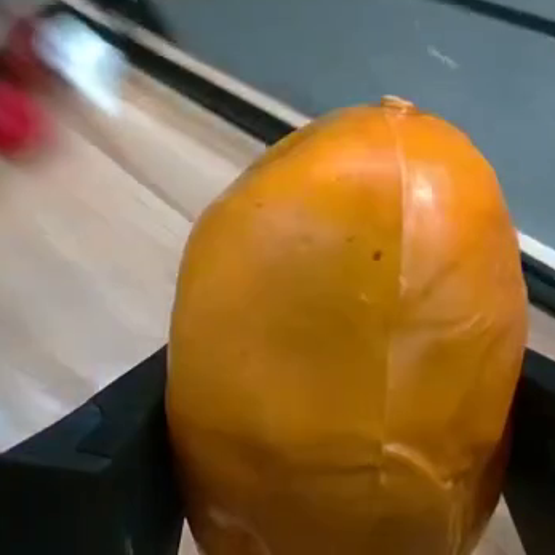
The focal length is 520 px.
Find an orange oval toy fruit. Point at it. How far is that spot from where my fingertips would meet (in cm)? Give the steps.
Where the fingertips would meet: pixel (350, 359), depth ≈ 10.9 cm
Orange oval toy fruit: pixel (349, 320), depth ≈ 6.8 cm
Ahead = object depth - fingertip depth = 6.8 - 10.9 = -4.1 cm
Right of the fingertips ≈ -0.4 cm
Down from the fingertips ≈ -1.2 cm
Straight-line distance = sqrt(ahead^2 + right^2 + down^2) = sqrt((-4.1)^2 + (-0.4)^2 + (-1.2)^2) = 4.3 cm
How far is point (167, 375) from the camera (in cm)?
8.1
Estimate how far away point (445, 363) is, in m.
0.070
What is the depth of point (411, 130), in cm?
7.8
